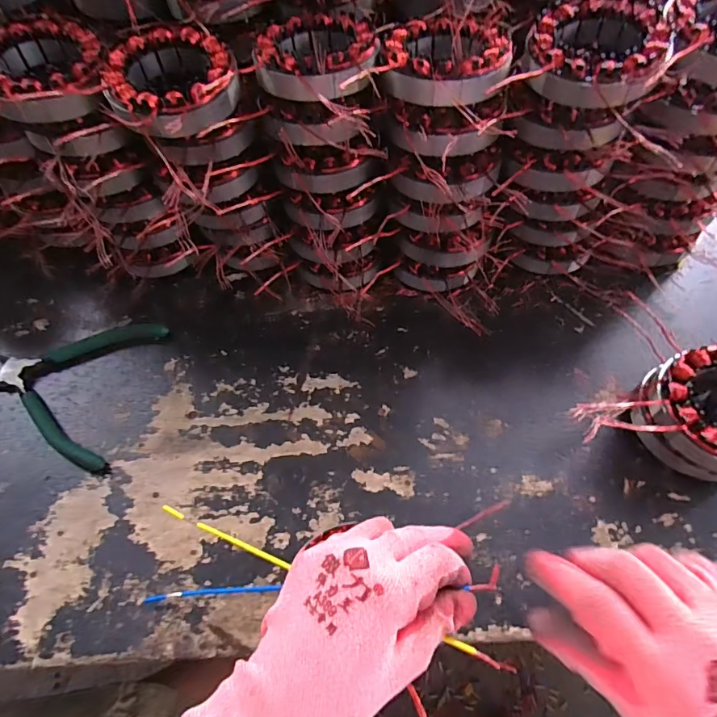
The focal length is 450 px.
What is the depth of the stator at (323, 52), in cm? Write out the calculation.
Edge pixels: (252, 54), (377, 54)
Physical span ≈ 8.7 cm
Span in the image = 377 - 252 = 125 px
Depth = focal length · physical span / span in the image = 450 · 8.7 / 125 = 31.3 cm
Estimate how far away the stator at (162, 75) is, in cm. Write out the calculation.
Edge pixels: (102, 82), (240, 82)
Physical span ≈ 9.4 cm
Span in the image = 240 - 102 = 138 px
Depth = focal length · physical span / span in the image = 450 · 9.4 / 138 = 30.7 cm
